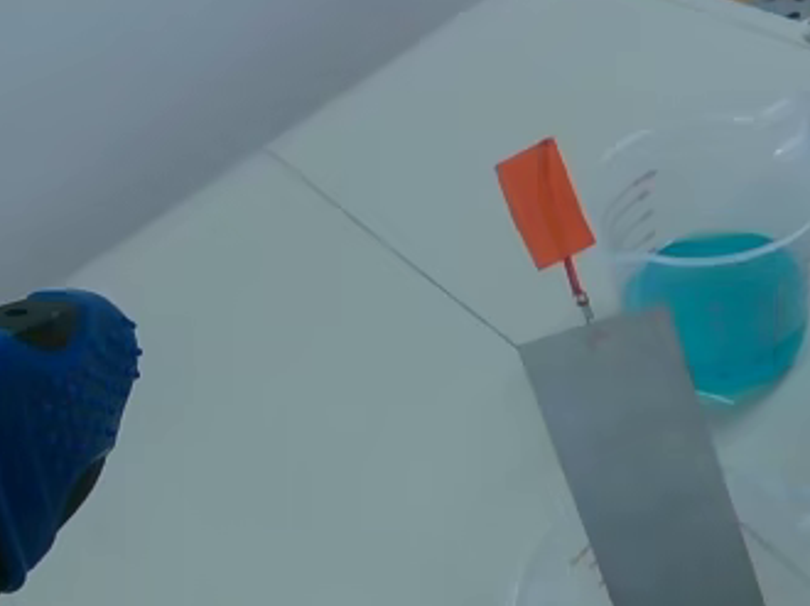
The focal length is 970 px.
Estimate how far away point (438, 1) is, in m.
0.84
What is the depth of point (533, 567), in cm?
37.8
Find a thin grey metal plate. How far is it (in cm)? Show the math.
Location: (612, 383)
Endpoints: (598, 561), (735, 513)
Apparent span = √((735 − 598)² + (561 − 513)²) = 145 px
True span ≈ 4.3 cm
Depth = focal length × true span / apparent span = 970 × 4.3 / 145 = 28.8 cm
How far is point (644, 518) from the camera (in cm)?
28.9
